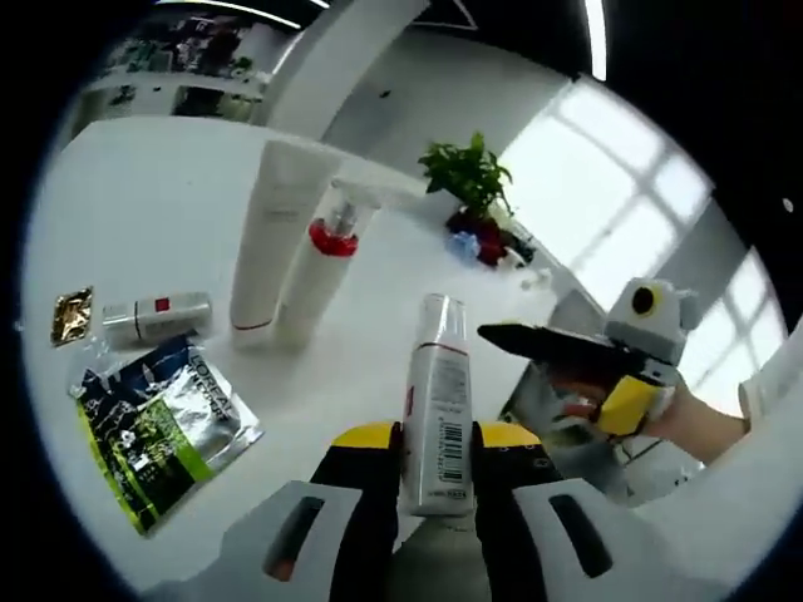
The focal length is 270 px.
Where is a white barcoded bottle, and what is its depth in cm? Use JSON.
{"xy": [438, 408], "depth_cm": 11.1}
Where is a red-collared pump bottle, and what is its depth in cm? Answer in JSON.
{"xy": [323, 261], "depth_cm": 19.3}
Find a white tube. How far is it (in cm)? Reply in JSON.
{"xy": [274, 238], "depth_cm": 15.4}
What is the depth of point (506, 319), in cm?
68.9
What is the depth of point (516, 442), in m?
0.082
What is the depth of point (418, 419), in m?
0.105
